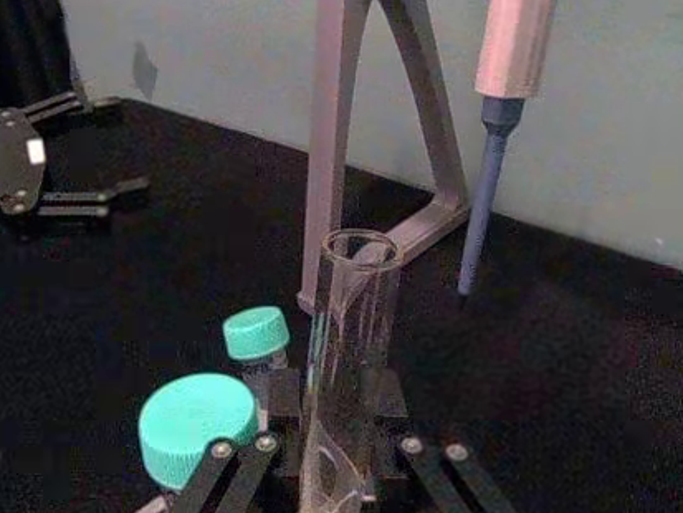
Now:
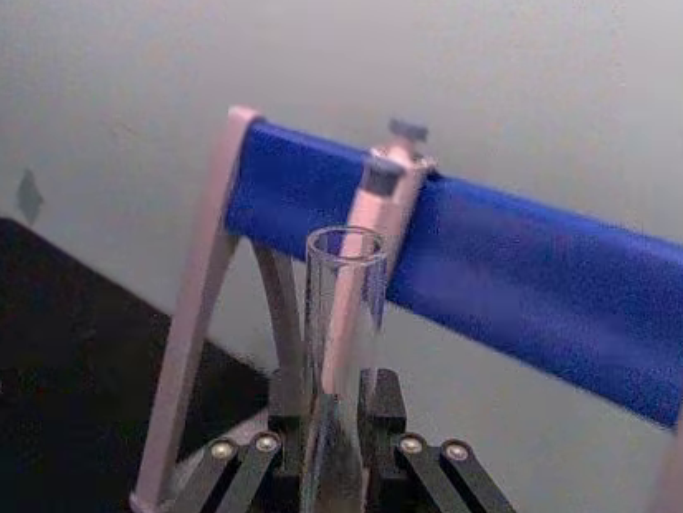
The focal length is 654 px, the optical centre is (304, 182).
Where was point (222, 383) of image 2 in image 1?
[371, 193]
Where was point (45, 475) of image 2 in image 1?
[210, 289]
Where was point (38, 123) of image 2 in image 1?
out of view
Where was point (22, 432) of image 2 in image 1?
[180, 259]
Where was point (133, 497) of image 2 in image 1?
[299, 294]
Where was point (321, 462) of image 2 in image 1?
moved
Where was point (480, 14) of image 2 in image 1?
out of view
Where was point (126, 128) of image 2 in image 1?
out of view
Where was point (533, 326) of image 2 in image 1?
out of view
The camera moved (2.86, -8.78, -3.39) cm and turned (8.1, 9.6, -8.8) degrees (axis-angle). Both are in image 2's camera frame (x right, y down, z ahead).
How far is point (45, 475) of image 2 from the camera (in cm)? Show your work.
Match in image 1: (210, 289)
Lens distortion: small
Corrected for the turn = (210, 289) rotated by (-8.1, -9.6, 8.8) degrees = (65, 367)
Shift in y = 367 - 475 = -108 px
Pixels from centre = 367 - 182 = 185 px
Depth = (focal length * move down - pixels from centre * move ahead) / shift = (654 * (-8.78) - 185 * (-3.39)) / (-108) = (-5742.12 - (-627.15)) / (-108) = -5114.97 / (-108) = 47.4 cm
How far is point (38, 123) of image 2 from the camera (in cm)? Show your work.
Match in image 1: out of view, so can't triangulate
Depth by eye: about 78.4 cm
